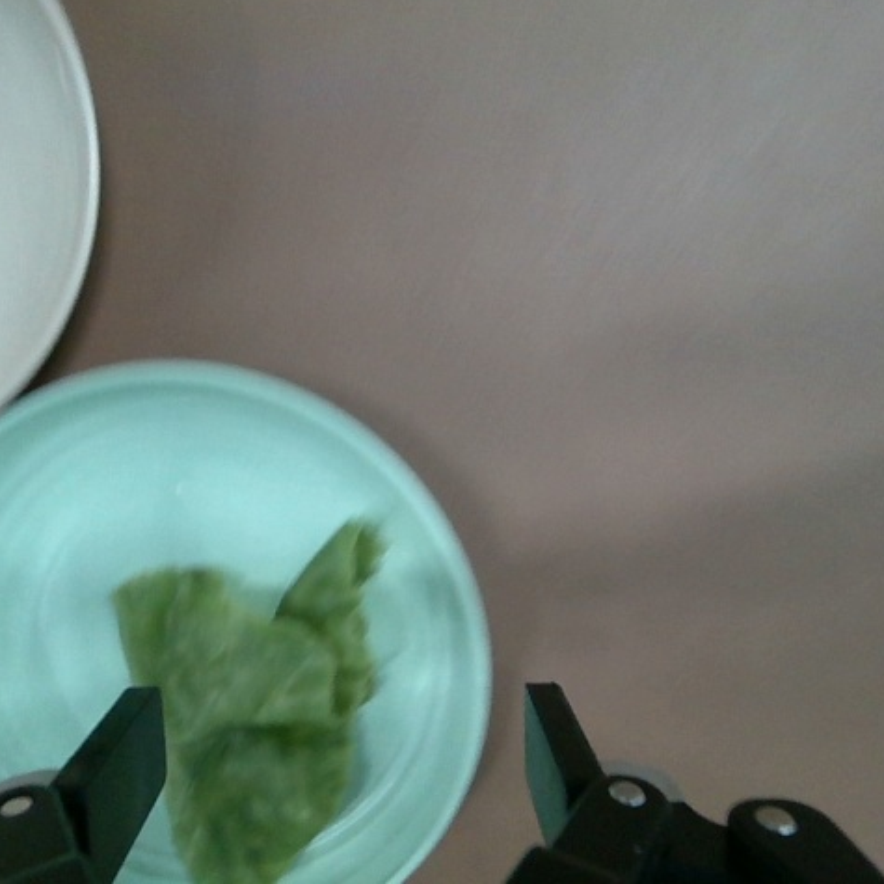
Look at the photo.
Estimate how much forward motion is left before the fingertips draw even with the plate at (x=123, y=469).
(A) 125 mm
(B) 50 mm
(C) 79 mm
(C)
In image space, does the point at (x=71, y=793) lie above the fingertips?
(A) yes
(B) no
(B)
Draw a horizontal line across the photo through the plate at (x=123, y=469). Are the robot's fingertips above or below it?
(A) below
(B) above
(A)
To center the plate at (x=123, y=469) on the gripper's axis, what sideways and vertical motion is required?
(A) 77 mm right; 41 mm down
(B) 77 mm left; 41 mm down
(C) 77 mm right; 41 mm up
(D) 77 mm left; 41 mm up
(D)
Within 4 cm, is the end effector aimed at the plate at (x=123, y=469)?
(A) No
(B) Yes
(A)
